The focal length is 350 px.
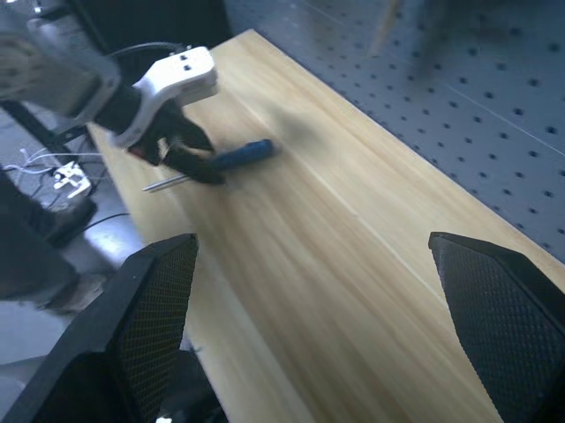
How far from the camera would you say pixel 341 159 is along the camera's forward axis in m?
0.375

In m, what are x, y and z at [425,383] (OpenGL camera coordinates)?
(0.110, -0.129, -0.258)

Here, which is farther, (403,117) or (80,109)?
(403,117)

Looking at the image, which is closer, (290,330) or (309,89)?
(290,330)

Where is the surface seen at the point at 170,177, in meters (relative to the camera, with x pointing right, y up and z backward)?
(-0.125, 0.040, -0.401)

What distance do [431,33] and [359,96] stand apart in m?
0.133

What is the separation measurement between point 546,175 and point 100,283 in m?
1.113

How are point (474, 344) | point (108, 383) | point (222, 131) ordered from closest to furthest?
1. point (108, 383)
2. point (474, 344)
3. point (222, 131)

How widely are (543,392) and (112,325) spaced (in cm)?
7.8

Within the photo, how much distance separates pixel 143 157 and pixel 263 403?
0.793 ft

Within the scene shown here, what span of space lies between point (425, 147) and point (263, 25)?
0.313 meters

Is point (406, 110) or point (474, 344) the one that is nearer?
point (474, 344)

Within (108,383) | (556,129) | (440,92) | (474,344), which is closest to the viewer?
(108,383)

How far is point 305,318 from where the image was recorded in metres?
0.296

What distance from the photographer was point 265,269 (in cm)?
32.5

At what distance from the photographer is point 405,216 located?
0.328m

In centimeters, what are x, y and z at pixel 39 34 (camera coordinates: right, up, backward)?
(-16.2, 12.0, -23.1)

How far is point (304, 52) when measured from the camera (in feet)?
1.462

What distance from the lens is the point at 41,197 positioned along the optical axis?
49.43 inches

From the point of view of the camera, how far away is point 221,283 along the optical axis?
0.324 meters

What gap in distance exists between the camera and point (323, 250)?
0.325 metres

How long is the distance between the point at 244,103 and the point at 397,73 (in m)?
0.204

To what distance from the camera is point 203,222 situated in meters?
0.363
